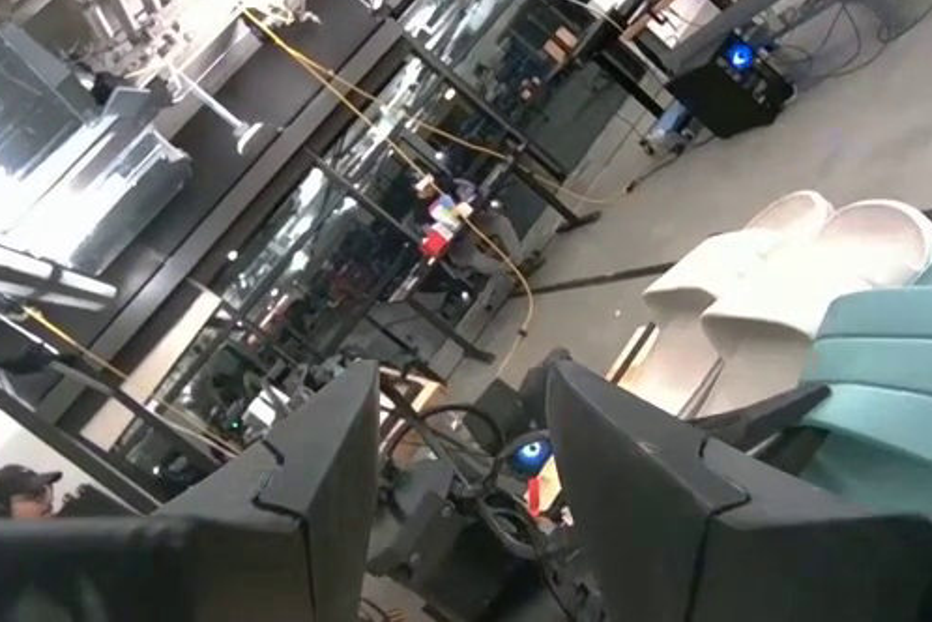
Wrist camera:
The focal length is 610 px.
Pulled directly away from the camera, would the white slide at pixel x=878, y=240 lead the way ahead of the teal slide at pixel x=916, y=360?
yes
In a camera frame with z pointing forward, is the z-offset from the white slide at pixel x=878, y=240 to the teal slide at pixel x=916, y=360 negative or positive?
negative
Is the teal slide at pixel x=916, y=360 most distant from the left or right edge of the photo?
left
